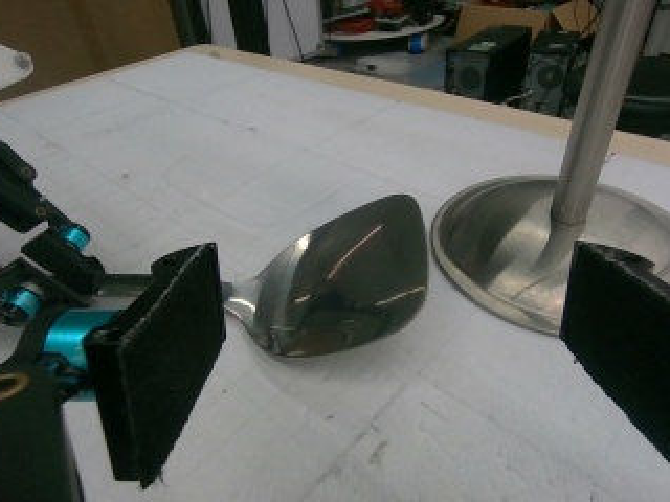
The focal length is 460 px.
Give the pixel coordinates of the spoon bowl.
348,279
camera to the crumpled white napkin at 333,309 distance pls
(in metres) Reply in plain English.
I can't tell, because I don't see any crumpled white napkin.
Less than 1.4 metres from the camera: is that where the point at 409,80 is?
no
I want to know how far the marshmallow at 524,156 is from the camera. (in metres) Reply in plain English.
This image doesn't seem to have a marshmallow in it.
